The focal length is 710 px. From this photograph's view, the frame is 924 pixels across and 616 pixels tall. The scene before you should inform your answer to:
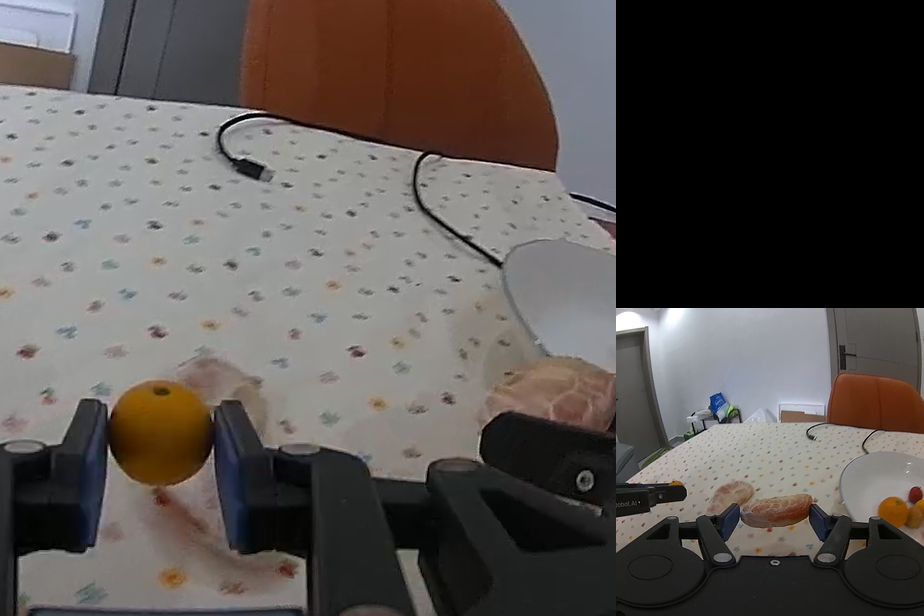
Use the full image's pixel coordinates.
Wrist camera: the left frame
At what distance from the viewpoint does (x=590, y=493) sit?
0.533 ft

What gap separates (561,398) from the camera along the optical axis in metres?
0.217

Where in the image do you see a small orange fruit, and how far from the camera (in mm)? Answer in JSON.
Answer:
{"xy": [161, 432], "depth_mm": 141}

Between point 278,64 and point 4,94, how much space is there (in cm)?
24.3

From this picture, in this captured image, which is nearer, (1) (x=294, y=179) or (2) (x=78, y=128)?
(2) (x=78, y=128)

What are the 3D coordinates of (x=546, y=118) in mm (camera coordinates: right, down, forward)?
(310, -229, 847)

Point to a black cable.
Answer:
(331, 129)

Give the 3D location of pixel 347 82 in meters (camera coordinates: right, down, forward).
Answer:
(0.046, -0.228, 0.704)

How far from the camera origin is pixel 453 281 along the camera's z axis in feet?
1.389

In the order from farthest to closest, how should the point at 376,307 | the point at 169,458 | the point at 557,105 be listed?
the point at 557,105, the point at 376,307, the point at 169,458

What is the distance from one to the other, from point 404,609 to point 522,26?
169.3cm

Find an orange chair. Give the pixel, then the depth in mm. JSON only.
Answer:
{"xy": [392, 50], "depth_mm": 766}

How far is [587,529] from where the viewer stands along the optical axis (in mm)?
83

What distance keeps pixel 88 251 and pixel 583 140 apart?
1.268 meters

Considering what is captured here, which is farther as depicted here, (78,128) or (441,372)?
(78,128)

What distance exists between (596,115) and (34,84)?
126.4cm

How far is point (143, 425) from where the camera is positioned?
14.1 cm

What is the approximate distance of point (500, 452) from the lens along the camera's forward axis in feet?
0.642

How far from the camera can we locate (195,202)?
0.405 meters

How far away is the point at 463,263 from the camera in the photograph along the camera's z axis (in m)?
0.451
